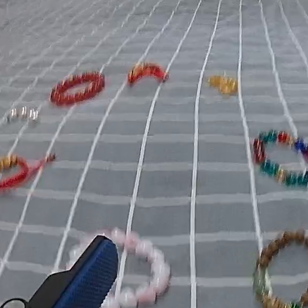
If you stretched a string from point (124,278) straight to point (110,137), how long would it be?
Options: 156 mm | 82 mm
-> 156 mm
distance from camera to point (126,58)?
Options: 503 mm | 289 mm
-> 503 mm
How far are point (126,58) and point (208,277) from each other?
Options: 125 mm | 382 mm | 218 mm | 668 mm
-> 382 mm
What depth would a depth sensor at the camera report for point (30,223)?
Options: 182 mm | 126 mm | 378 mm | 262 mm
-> 262 mm
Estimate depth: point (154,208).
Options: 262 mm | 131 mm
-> 262 mm
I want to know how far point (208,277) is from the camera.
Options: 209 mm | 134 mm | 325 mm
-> 209 mm
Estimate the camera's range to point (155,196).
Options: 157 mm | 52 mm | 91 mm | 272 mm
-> 272 mm
